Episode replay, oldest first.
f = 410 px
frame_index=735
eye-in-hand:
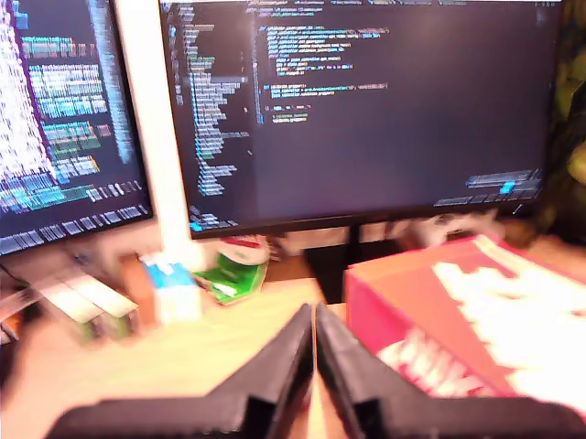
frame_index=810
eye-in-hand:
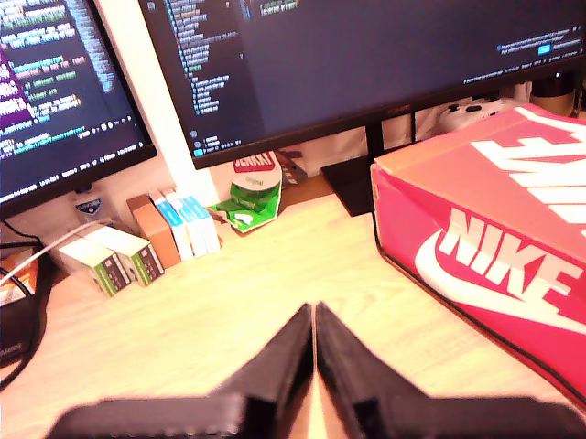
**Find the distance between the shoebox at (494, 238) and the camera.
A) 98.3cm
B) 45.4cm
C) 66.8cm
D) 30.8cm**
D

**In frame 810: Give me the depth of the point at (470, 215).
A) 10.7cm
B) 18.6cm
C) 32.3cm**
C

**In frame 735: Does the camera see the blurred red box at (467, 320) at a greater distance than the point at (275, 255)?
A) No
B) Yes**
A

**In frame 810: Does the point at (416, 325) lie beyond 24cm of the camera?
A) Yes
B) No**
A

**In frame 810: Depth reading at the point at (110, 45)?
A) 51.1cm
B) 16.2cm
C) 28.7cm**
A

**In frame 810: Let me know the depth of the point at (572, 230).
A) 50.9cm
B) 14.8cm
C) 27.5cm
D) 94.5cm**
C

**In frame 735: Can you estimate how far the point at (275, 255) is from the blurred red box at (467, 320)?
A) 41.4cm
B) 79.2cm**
A

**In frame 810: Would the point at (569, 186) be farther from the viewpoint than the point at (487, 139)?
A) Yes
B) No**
B

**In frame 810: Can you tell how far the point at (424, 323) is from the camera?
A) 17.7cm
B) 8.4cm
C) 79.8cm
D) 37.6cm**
D

